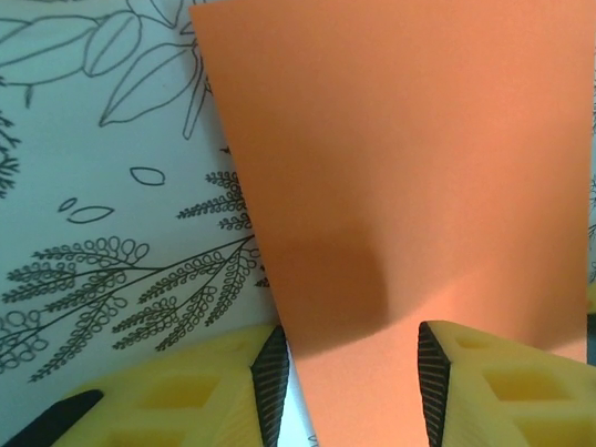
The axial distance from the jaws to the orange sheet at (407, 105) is 1.8 centimeters.
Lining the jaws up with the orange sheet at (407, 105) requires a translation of 1.1 centimeters right and 4.7 centimeters up.
